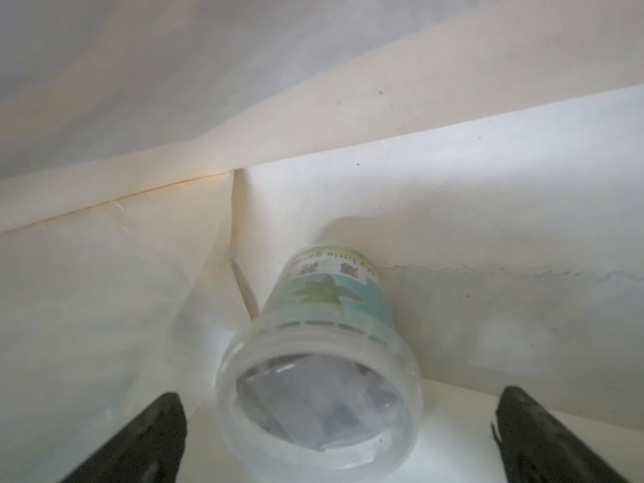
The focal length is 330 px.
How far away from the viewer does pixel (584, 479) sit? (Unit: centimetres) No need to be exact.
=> 6 cm
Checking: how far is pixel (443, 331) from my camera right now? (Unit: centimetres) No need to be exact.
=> 15 cm
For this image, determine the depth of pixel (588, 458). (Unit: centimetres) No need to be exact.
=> 7 cm
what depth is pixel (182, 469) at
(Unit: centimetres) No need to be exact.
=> 18 cm
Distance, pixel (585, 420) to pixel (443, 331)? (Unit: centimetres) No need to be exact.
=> 6 cm
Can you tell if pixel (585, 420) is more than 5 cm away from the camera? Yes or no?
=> yes
